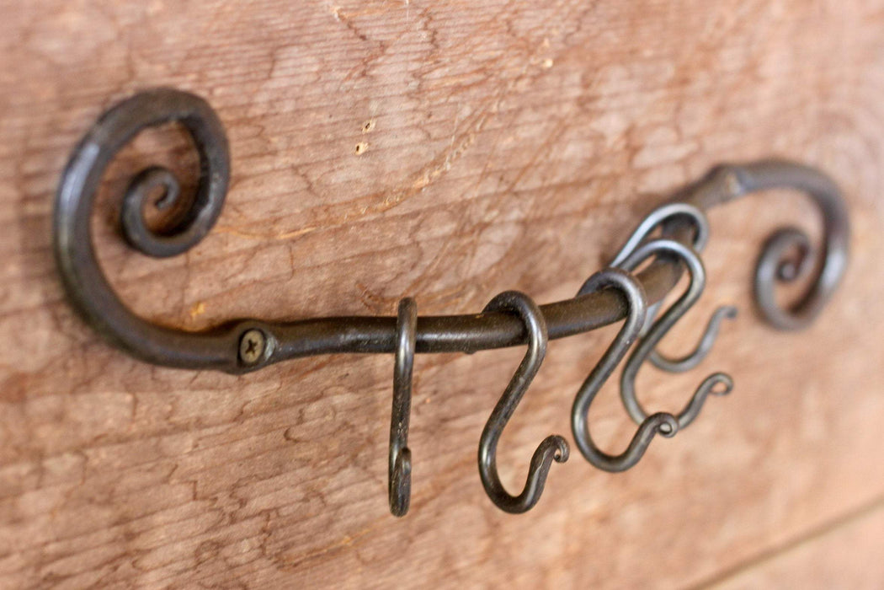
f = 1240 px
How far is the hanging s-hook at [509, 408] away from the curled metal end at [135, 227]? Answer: about 14.5 cm
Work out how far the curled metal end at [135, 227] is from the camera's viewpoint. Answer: about 38.8 cm
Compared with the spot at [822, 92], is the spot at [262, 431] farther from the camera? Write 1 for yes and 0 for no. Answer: 0
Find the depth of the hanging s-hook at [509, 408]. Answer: about 44.2 cm
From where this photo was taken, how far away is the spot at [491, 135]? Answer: about 47.5 cm
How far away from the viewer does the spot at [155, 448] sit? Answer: about 42.6 cm
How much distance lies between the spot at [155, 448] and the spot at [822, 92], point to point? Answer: about 34.6 cm
